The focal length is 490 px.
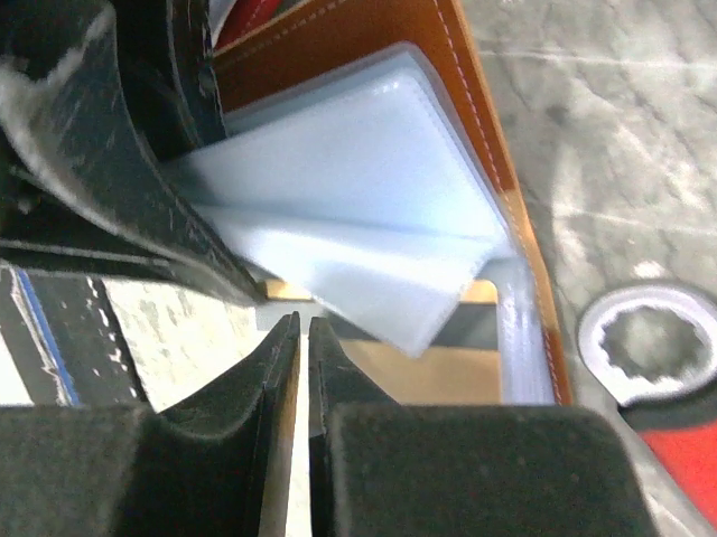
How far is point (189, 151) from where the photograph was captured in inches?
4.69

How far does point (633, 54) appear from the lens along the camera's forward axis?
11.1cm

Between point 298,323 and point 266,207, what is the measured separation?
0.034 meters

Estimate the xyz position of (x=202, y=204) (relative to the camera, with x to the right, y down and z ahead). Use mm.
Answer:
(-44, -18, 134)

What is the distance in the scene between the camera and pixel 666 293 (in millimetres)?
115

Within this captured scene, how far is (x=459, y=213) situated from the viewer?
115 millimetres

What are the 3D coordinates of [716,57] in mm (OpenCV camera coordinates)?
(74, -44, 105)

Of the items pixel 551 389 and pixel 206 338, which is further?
pixel 206 338

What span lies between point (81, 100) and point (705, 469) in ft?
0.499

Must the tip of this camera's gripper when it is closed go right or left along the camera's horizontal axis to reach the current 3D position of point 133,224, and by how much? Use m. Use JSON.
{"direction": "left", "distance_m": 0.031}

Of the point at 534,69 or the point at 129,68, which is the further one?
the point at 534,69

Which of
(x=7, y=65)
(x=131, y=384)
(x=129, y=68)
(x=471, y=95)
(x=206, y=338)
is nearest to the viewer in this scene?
(x=7, y=65)

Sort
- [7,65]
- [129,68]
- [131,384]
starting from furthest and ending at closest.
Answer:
[131,384]
[129,68]
[7,65]

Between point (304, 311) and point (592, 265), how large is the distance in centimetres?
8.1

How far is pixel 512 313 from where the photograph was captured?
11.9 centimetres

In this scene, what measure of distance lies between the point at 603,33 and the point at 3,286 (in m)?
0.315

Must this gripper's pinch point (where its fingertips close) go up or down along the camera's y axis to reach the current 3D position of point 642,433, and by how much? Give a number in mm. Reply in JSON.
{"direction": "down", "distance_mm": 23}

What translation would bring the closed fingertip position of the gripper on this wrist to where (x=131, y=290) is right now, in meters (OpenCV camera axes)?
(-0.090, -0.008, 0.074)

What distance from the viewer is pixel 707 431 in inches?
4.59

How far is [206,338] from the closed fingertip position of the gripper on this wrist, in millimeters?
78

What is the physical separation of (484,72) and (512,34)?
10mm

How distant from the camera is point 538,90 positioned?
12.1 centimetres

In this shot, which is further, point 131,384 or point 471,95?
point 131,384

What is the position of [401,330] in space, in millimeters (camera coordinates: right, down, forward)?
(11, 16, 129)

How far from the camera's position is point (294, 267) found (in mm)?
136

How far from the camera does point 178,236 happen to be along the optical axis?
11.7 centimetres

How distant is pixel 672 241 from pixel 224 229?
11.3 cm
